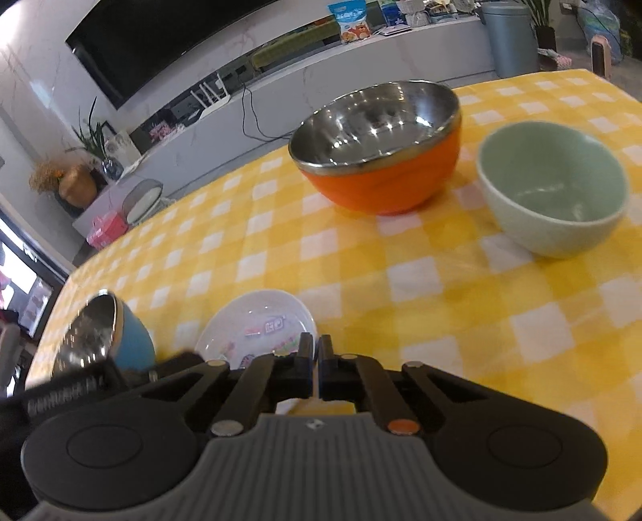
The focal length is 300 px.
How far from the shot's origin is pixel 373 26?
116.9cm

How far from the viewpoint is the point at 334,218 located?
0.789 ft

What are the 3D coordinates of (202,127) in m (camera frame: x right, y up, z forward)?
(-0.600, 0.749, 1.373)

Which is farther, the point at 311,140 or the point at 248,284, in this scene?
the point at 248,284

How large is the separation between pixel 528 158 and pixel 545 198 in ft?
0.096

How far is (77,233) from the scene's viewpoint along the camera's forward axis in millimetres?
2010

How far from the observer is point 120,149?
158.0 centimetres

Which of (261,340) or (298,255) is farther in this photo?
(298,255)

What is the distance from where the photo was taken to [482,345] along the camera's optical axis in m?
0.133

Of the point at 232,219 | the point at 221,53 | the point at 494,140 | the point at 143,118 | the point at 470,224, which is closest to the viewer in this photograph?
the point at 494,140

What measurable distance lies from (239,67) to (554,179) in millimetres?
1690

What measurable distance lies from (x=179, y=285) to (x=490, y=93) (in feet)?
1.347

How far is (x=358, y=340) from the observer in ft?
0.551

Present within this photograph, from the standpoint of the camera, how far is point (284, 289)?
217mm

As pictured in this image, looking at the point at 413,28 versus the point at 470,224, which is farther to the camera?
the point at 413,28

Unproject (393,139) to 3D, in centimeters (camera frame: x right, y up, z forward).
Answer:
(5.9, 9.9, 20.9)

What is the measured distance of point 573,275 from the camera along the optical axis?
126mm

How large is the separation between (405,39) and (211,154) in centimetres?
116.9

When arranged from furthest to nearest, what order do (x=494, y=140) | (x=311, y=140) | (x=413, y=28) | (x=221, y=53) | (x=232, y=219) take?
(x=221, y=53) > (x=413, y=28) > (x=232, y=219) > (x=311, y=140) > (x=494, y=140)

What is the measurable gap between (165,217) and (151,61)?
1.464m

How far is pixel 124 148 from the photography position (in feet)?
5.205

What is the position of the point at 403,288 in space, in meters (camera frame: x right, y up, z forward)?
(0.052, -0.011, 0.175)

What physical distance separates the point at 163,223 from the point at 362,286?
0.350 metres
